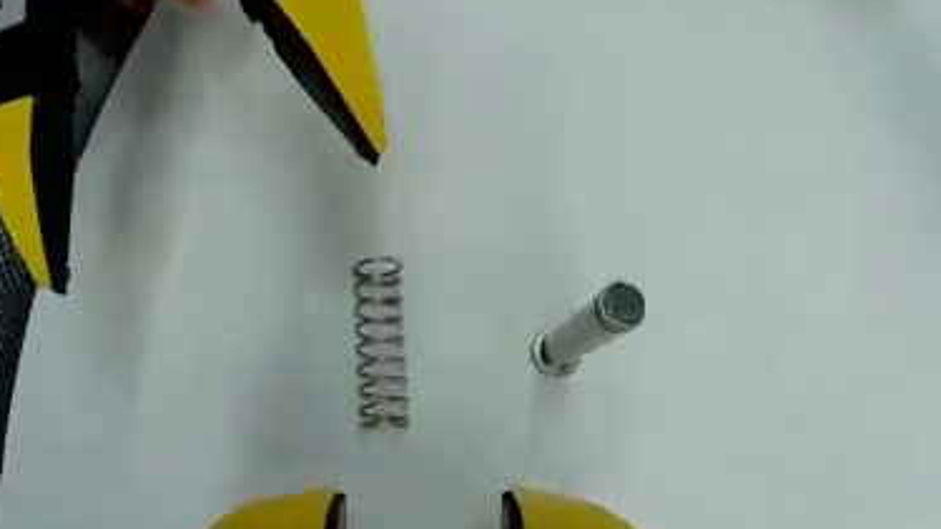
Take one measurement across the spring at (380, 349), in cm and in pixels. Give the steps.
Actual size ~ 5.6 cm
Edges: (377, 256), (384, 427)
Size in the image = sqrt((384 - 377)**2 + (427 - 256)**2) = 171 px
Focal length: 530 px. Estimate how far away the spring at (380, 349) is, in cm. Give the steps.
Depth = focal length * actual size / size in the image = 530 * 5.6 / 171 = 17.4 cm
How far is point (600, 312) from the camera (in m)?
0.112
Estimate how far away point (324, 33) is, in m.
0.121
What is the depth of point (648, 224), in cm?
18.2
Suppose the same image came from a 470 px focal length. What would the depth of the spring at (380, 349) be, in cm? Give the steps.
Depth = focal length * actual size / size in the image = 470 * 5.6 / 171 = 15.4 cm
